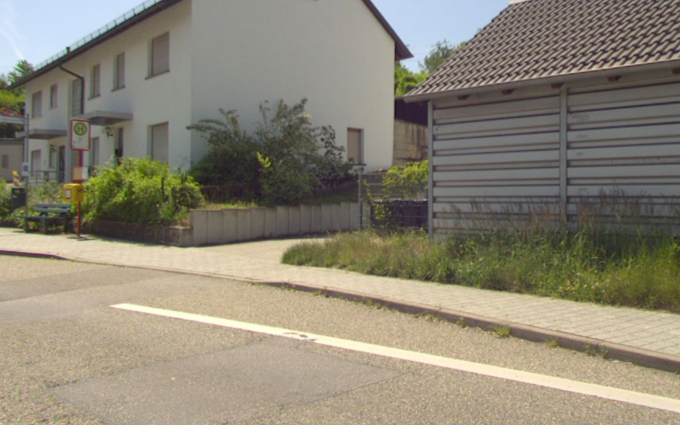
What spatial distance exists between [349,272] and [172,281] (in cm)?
267

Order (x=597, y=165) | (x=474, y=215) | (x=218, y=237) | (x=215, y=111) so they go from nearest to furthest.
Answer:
(x=597, y=165) → (x=474, y=215) → (x=218, y=237) → (x=215, y=111)

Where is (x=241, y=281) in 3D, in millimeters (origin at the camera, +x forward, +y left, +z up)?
(10456, 1462, -1006)

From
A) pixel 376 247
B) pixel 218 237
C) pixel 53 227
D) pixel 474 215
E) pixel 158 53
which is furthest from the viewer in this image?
pixel 158 53

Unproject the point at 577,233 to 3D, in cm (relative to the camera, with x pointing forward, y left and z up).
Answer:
(894, -315, -28)

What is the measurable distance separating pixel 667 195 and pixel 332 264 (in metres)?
5.34

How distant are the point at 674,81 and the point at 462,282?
12.0ft

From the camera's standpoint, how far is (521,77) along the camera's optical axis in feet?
30.6

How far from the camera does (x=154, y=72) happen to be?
2226cm

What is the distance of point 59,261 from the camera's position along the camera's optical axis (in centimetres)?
1388

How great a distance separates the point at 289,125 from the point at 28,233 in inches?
319

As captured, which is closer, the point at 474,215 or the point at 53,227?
the point at 474,215

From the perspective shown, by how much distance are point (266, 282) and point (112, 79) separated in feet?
57.6

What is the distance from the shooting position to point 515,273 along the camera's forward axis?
8.57 meters

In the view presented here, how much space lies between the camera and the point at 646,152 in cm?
854

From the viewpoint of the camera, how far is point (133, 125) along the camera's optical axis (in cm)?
2331

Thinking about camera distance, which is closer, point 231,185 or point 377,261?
point 377,261

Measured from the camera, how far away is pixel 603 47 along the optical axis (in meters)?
9.11

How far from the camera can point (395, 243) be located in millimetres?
11500

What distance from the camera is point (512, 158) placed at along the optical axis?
10.0 meters

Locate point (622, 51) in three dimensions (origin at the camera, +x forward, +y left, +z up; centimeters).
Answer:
(869, -370, 205)

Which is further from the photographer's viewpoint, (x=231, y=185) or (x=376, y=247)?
(x=231, y=185)

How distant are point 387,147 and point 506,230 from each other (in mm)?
15880
